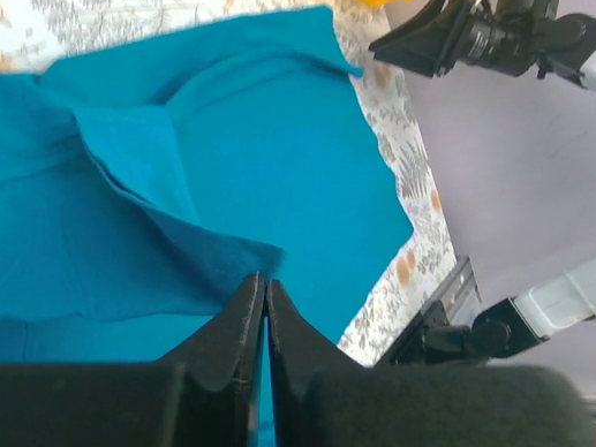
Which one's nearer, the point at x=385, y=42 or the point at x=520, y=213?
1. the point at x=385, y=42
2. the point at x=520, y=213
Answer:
1.
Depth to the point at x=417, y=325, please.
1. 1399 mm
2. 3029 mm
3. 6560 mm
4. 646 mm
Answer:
4.
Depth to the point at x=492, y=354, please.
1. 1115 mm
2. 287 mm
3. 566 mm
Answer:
3.
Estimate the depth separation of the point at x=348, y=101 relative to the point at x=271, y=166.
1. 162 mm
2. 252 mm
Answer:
1.
